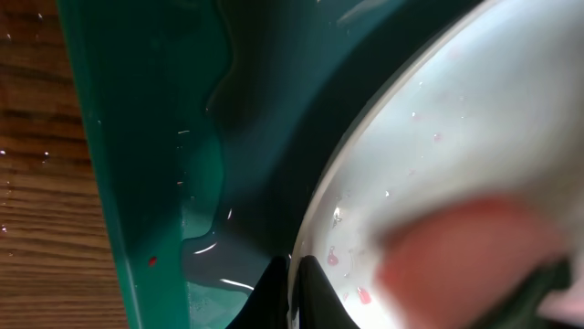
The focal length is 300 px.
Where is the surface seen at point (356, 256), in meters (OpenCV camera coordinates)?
(0.022, 0.032, 0.103)

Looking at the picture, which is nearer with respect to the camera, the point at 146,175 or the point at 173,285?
the point at 146,175

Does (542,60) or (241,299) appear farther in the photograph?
(241,299)

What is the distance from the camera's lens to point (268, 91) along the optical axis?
0.075 meters

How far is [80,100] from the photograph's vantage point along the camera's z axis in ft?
0.237

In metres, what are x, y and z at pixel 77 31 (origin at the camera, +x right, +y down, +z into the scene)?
(-0.048, -0.030, 0.065)

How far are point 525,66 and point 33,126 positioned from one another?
0.131 m

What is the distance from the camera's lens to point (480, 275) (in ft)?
0.386

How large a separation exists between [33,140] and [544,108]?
0.468 ft

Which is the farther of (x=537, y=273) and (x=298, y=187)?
(x=537, y=273)

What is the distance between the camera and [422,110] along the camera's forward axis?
0.082m

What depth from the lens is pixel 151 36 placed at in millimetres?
67

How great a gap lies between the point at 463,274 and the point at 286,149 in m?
0.089

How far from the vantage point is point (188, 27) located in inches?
2.66

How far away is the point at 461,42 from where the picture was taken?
7.6 centimetres

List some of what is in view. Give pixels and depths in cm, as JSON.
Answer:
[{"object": "wet tray floor", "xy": [156, 137], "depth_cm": 7.8}]

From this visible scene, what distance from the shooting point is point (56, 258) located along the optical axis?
9.4 cm
